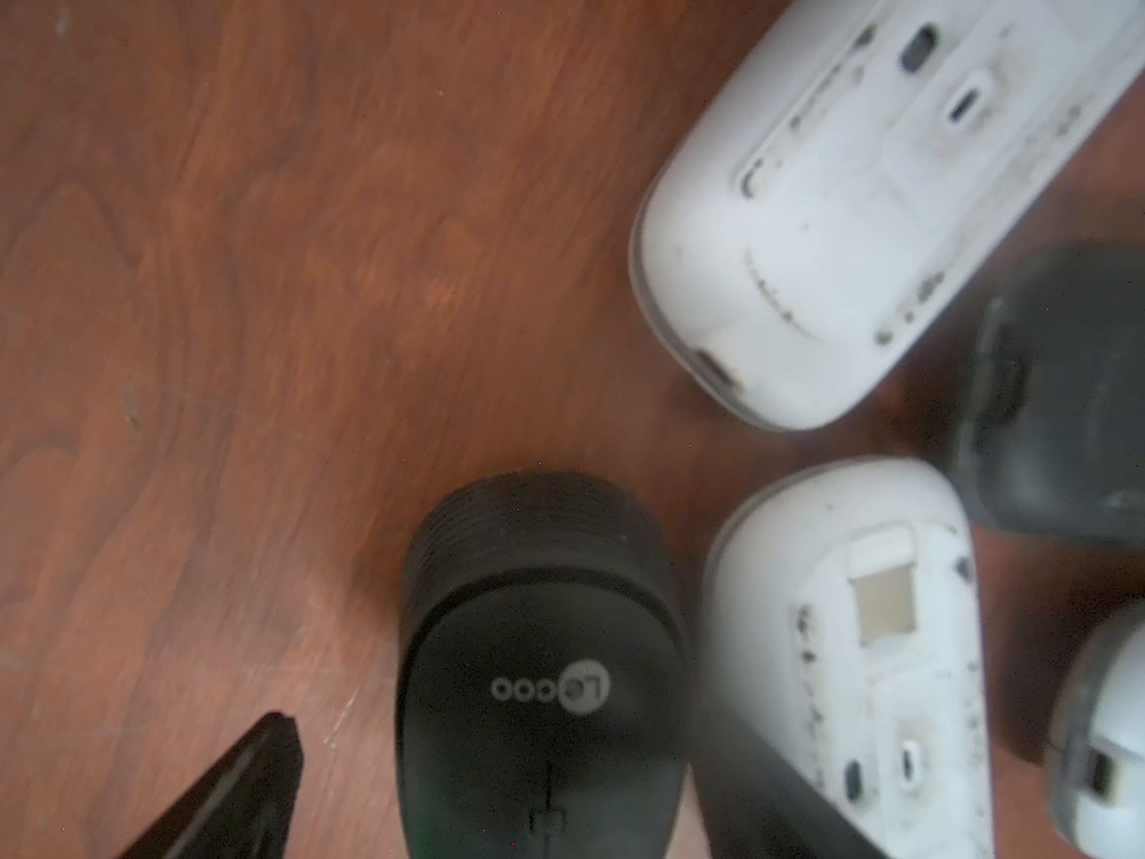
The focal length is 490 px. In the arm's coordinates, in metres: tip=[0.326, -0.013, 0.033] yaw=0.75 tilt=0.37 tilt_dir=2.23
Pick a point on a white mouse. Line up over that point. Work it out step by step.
White mouse: at (870, 640)
Spot straight below the gripper: (499, 658)
Gap right in the picture ~ 0.069 m
Gap up in the picture ~ 0.016 m
Picture right, in the arm's axes = (cos(yaw), sin(yaw)) = (cos(0.75), sin(0.75)) = (0.732, 0.682)
Picture up, in the arm's axes = (-sin(yaw), cos(yaw)) = (-0.682, 0.732)
Move = gap right * picture right + gap up * picture up = 0.069 * (0.732, 0.682) + 0.016 * (-0.682, 0.732) = (0.040, 0.059) m
Goal = tip + move = (0.326, -0.013) + (0.040, 0.059) = (0.366, 0.046) m
Length of the move = sqrt(0.040**2 + 0.059**2) = 0.071 m
Lined up to begin with (within 0.02 m)? 0.071 >= 0.02, so no
